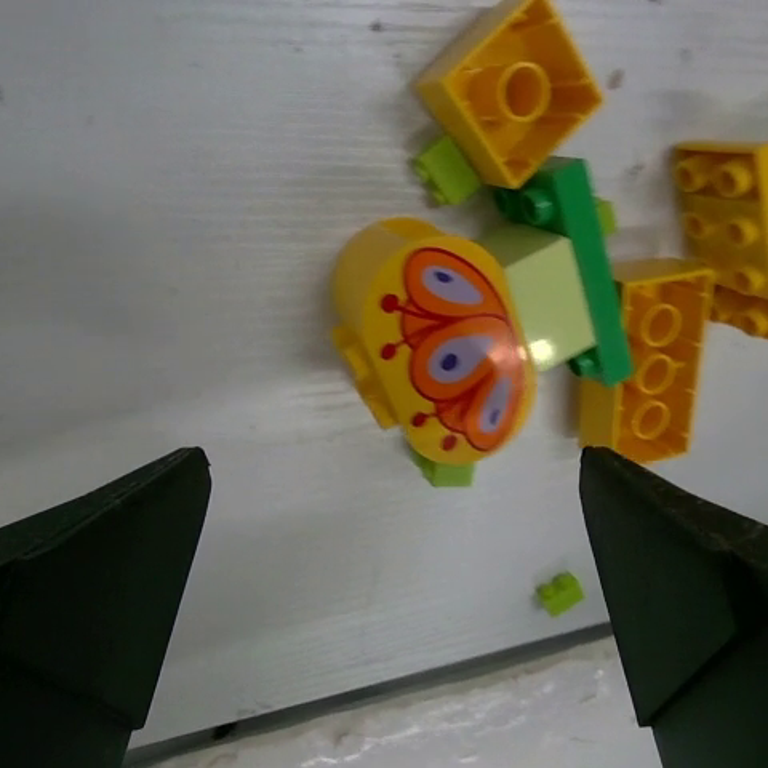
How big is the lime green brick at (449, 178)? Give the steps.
Actual span ≈ 1.6 cm
Edge pixels: (428, 147), (463, 199)
Span in the image = sqrt((463 - 428)^2 + (199 - 147)^2) = 63 px
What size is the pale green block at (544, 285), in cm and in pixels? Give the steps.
Actual span ≈ 3.8 cm
Edge pixels: (517, 225), (575, 353)
Span in the image = sqrt((575 - 517)^2 + (353 - 225)^2) = 141 px
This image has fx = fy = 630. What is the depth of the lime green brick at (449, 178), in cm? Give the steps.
Distance = focal length * actual span / span in the image = 630 * 1.6 / 63 = 16.0 cm
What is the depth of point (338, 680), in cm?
22.7
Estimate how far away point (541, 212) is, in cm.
15.3
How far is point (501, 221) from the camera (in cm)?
17.9
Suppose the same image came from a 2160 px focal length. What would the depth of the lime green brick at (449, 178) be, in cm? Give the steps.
Distance = focal length * actual span / span in the image = 2160 * 1.6 / 63 = 54.9 cm
